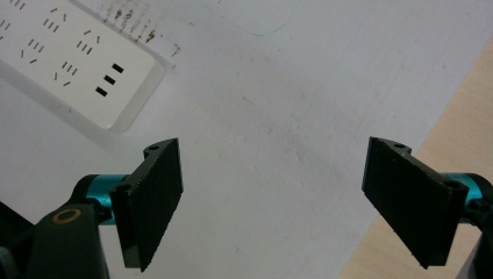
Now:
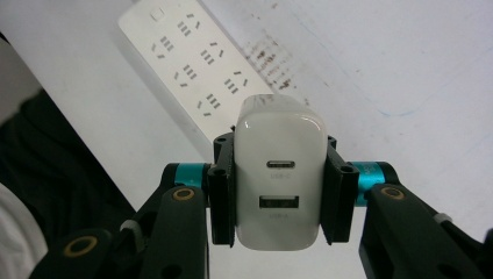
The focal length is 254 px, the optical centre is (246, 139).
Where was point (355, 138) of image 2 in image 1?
[236, 68]
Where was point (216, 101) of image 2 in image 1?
[73, 67]
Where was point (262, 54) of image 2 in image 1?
[119, 13]
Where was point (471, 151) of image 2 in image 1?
[350, 46]
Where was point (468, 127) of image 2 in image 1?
[339, 24]
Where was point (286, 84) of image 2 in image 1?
[152, 35]
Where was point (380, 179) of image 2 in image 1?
on the gripper
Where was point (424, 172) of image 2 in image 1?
[314, 80]
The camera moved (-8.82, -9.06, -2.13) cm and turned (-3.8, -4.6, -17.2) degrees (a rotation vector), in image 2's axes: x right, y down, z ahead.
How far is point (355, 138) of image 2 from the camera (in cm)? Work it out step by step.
Same point in image 1: (236, 68)
Lens distortion: small
Without the rotation = (236, 68) rotated by (3.8, 4.6, 17.2) degrees = (281, 53)
Parallax in y = 53 - 138 = -85 px
Pixels from centre = 53 - 139 = -86 px
Depth = (focal length * move down - pixels from centre * move ahead) / parallax = (254 * (-9.06) - (-86) * (-2.13)) / (-85) = (-2301.24 - 183.18) / (-85) = -2484.42 / (-85) = 29.2 cm
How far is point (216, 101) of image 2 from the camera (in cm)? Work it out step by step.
Same point in image 1: (73, 67)
Lens distortion: small
Without the rotation = (73, 67) rotated by (3.8, 4.6, 17.2) degrees = (127, 8)
Parallax in y = 8 - 101 = -93 px
Pixels from centre = 8 - 139 = -131 px
Depth = (focal length * move down - pixels from centre * move ahead) / parallax = (254 * (-9.06) - (-131) * (-2.13)) / (-93) = (-2301.24 - 279.03) / (-93) = -2580.27 / (-93) = 27.7 cm
